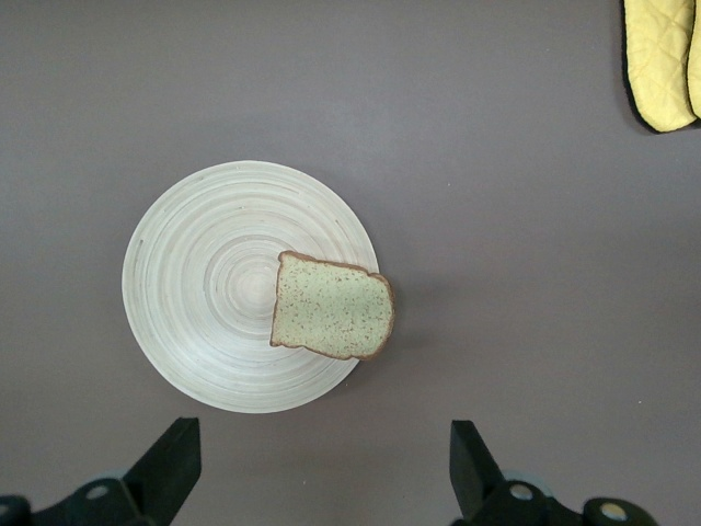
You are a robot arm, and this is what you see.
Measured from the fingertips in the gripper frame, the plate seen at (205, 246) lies 0.167 m left, 0.058 m up and 0.347 m forward.
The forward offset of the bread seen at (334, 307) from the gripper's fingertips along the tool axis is 0.323 m.
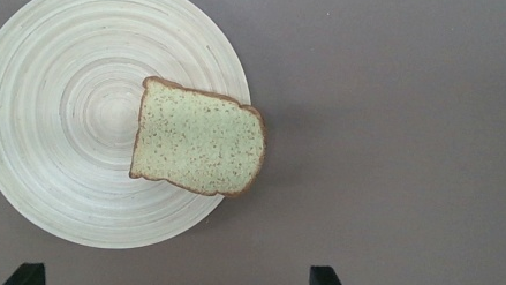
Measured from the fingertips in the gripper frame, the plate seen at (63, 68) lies 0.149 m left, 0.074 m up and 0.335 m forward.
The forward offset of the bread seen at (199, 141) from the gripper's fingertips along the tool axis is 0.317 m.
